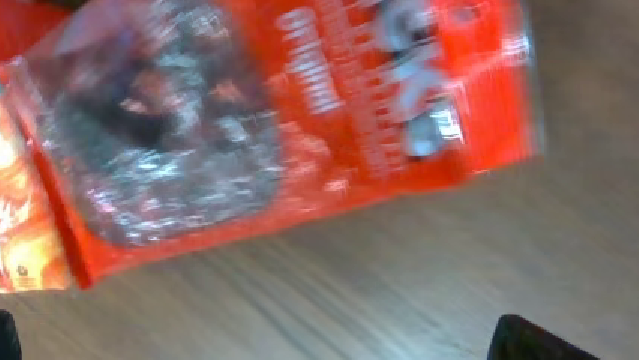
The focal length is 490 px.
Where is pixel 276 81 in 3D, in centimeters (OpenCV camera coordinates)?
(-1.2, -2.6, 12.9)

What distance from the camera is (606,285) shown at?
187mm

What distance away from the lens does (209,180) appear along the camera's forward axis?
142 mm

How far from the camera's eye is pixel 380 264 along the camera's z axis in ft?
0.620

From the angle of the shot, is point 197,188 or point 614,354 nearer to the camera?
point 197,188

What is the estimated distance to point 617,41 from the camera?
0.533 ft

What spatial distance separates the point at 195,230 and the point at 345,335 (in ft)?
0.268

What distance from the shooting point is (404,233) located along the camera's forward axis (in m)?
0.185

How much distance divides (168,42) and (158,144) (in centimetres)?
3.0

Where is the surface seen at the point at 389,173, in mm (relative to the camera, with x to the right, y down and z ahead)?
(19, -2, 143)

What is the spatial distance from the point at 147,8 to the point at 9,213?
0.305ft

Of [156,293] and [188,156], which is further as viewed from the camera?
[156,293]

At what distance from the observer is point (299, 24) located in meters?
0.125

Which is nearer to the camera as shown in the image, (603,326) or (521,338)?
(521,338)

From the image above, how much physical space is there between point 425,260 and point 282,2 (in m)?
0.110

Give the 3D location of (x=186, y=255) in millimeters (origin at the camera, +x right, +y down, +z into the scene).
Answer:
(-54, 30, 192)

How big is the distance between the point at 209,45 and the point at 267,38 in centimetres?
1.6

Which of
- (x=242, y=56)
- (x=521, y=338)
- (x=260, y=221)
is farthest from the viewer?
(x=260, y=221)

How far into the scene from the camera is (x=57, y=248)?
161 millimetres

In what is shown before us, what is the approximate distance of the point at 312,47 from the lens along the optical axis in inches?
4.99

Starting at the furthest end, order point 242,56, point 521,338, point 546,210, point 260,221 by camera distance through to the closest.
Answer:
point 546,210, point 260,221, point 242,56, point 521,338

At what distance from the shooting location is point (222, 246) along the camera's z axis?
19.0 centimetres

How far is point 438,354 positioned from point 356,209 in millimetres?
68
